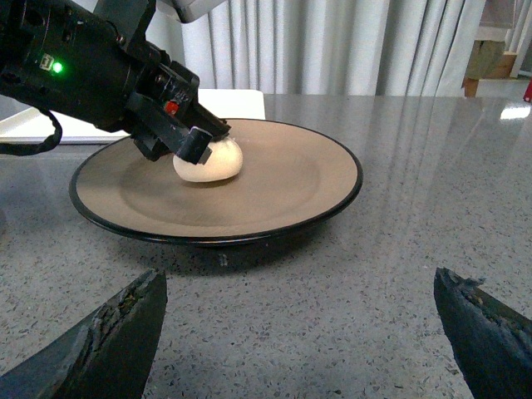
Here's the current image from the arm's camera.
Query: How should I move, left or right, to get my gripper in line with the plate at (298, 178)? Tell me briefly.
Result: The answer is right.
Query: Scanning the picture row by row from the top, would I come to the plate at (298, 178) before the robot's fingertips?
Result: Yes.
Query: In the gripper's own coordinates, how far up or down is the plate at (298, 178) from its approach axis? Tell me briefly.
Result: It's 58 millimeters down.
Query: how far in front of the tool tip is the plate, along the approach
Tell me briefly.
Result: 189 millimeters from the fingertips.
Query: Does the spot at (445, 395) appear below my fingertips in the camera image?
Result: Yes.
